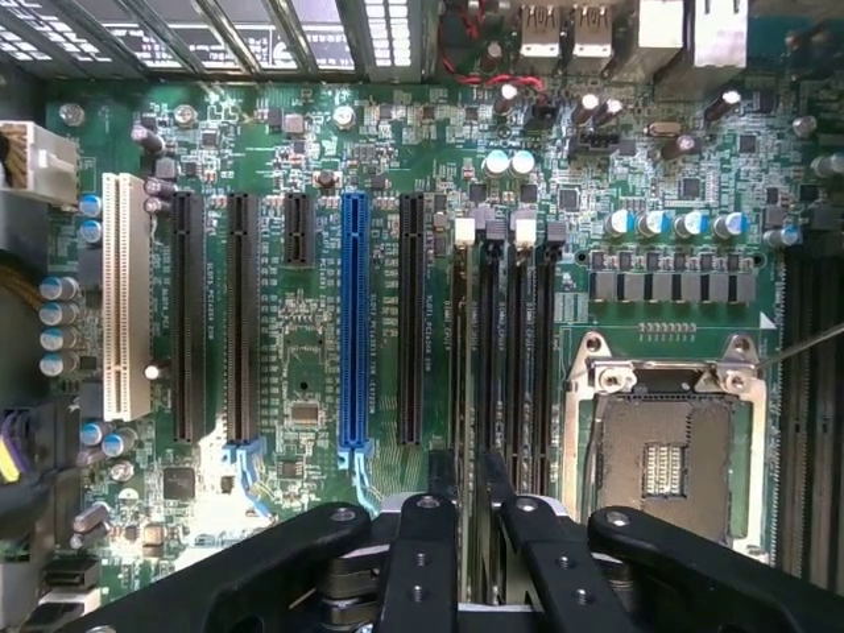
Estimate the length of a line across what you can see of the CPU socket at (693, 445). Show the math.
Physical size ≈ 7.7 cm
Opposite edges: (563, 444), (765, 446)
Size in the image = √((765 − 563)² + (446 − 444)²) = 202 px
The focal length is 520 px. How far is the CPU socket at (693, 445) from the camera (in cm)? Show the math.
Depth = focal length × physical size ÷ size in the image = 520 × 7.7 ÷ 202 = 19.8 cm
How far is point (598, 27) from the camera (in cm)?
17.2
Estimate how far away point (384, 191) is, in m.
0.190
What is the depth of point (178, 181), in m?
0.190
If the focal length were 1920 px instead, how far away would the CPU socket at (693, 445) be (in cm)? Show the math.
Depth = focal length × physical size ÷ size in the image = 1920 × 7.7 ÷ 202 = 73.2 cm
